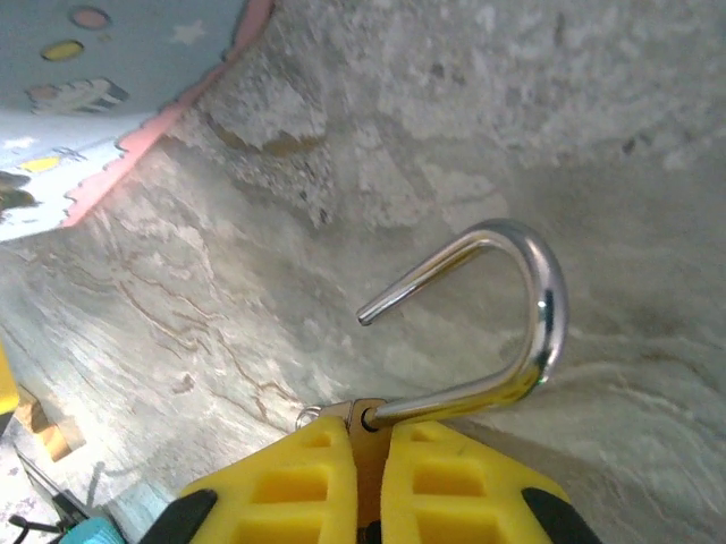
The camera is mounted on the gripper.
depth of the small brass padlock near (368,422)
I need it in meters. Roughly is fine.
~0.09 m.
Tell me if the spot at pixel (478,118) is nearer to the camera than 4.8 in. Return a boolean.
True
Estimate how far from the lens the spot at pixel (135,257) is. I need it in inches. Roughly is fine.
~6 in.
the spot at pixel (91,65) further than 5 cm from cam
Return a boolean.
True
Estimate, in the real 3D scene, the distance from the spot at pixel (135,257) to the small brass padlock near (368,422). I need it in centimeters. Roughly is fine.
~12 cm.
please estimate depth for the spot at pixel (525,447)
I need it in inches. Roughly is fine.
~3 in.
